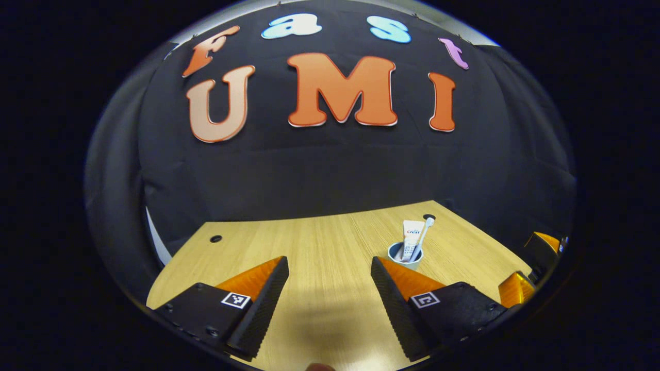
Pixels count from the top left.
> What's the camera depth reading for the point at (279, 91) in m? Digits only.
0.386
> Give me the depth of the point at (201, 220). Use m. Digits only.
0.523
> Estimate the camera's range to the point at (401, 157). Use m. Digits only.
0.533
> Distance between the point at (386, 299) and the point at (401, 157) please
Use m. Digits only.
0.542
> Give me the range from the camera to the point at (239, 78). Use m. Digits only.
0.336
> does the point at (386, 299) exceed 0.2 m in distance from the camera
no
